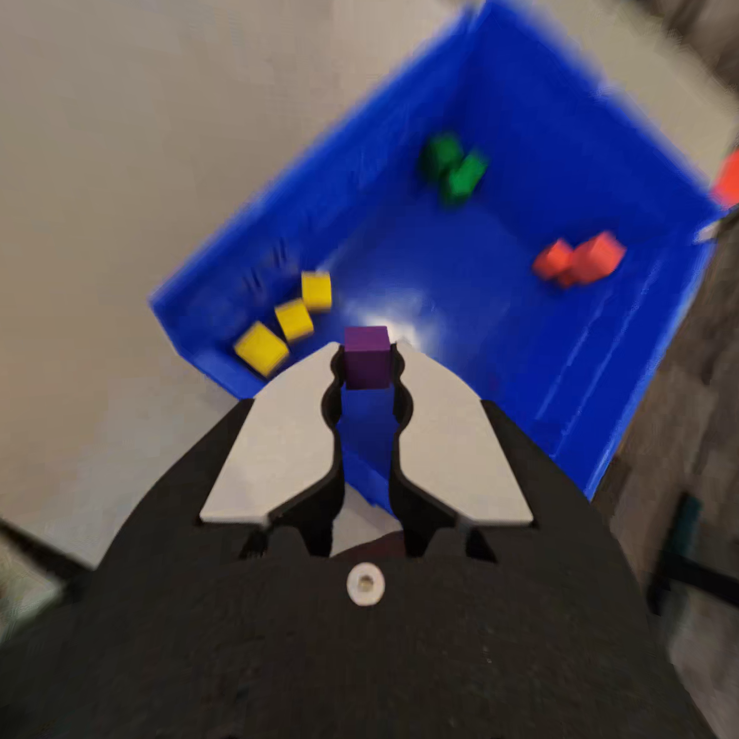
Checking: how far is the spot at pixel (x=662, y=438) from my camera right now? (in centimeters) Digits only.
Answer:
121.4
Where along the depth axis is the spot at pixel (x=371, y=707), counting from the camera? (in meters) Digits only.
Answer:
0.038
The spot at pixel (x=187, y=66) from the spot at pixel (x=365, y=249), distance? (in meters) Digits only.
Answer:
0.198
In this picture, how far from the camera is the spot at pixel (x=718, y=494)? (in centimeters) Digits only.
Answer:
124.2
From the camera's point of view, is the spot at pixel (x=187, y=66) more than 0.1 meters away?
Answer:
Yes
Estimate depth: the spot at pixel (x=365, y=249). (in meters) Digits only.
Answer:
0.255
